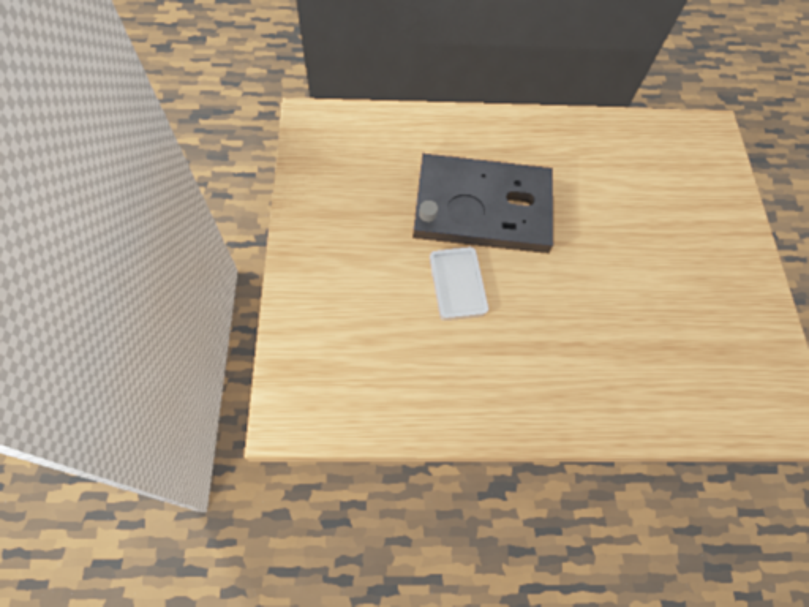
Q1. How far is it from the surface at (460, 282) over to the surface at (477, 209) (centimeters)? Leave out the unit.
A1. 11.3

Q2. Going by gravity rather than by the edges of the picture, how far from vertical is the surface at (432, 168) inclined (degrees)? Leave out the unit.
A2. 90

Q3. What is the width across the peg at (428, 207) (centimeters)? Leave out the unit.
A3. 2.4

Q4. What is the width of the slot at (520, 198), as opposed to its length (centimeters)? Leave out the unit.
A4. 2.2

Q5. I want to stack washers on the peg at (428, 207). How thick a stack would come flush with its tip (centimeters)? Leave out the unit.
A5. 1.6

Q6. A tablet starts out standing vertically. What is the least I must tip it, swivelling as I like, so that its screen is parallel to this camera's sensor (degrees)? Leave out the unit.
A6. 65

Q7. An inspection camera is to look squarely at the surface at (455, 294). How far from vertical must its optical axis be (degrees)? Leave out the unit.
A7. 0

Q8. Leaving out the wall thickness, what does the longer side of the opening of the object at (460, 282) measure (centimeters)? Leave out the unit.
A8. 9.1

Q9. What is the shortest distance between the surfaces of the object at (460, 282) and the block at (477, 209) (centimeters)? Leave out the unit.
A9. 1.1

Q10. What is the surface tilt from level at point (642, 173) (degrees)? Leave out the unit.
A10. 0

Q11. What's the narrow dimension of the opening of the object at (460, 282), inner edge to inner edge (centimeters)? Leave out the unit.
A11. 5.5

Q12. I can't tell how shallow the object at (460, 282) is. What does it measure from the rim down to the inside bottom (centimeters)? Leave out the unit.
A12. 0.8

